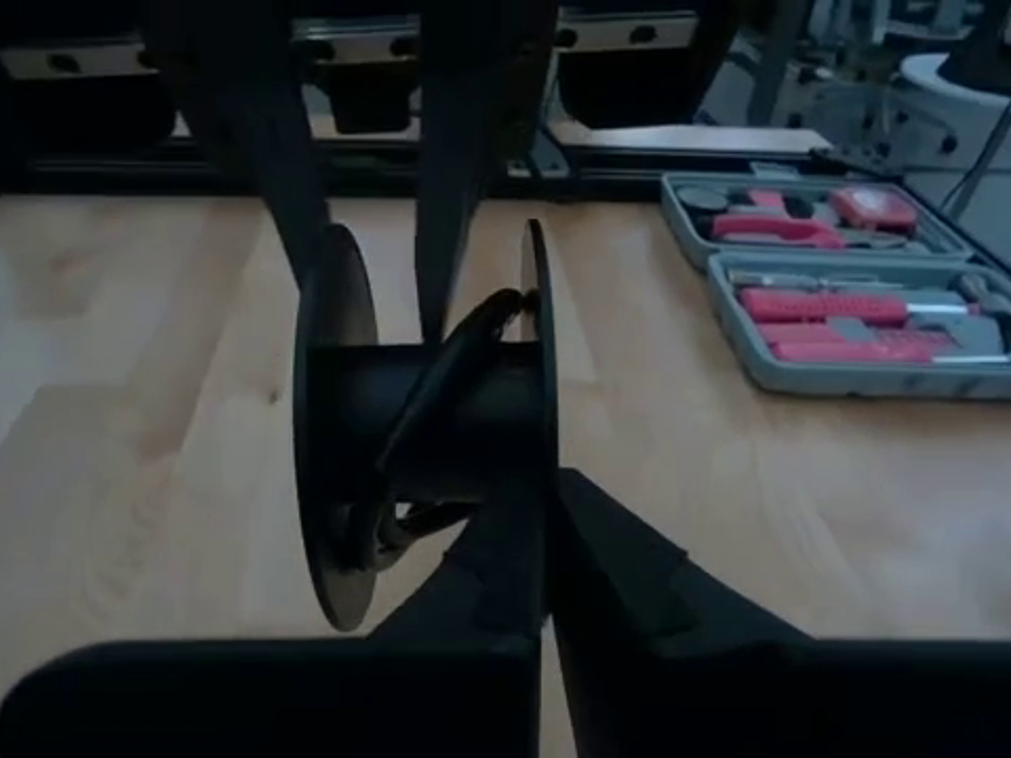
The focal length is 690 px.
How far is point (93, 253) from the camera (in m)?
0.457
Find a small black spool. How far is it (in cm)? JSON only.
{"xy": [424, 424], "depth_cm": 11.7}
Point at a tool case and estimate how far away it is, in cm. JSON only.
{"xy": [795, 213], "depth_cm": 52.1}
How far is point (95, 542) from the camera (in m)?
0.284
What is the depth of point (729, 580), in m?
0.287
